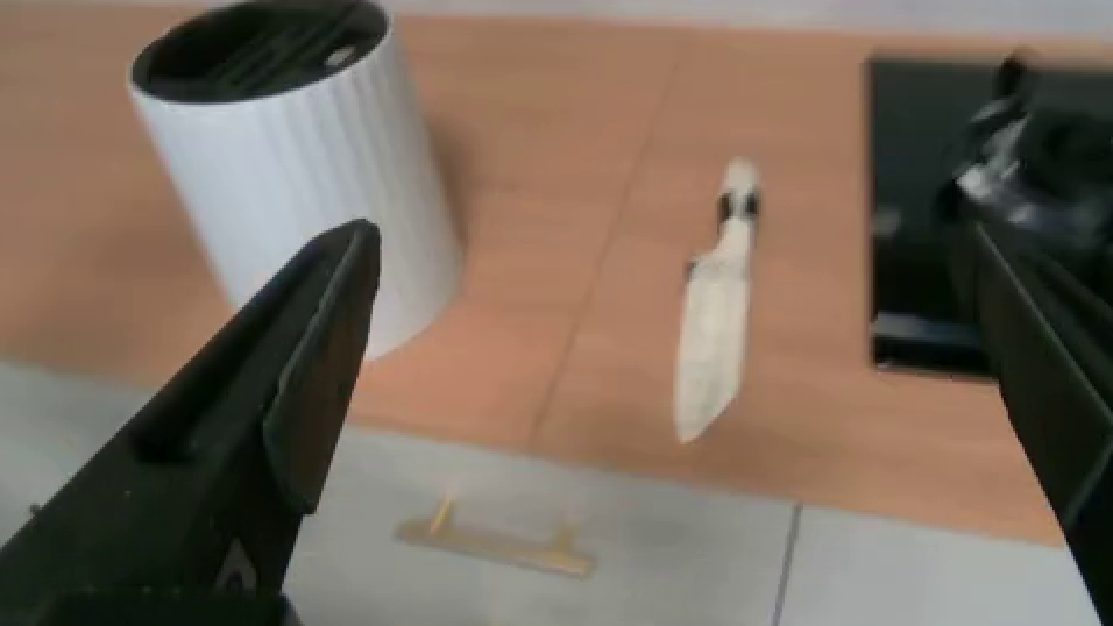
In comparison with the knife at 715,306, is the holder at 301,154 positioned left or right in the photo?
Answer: left
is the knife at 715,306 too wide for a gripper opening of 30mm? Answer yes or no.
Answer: yes
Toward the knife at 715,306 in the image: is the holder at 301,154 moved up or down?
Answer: down
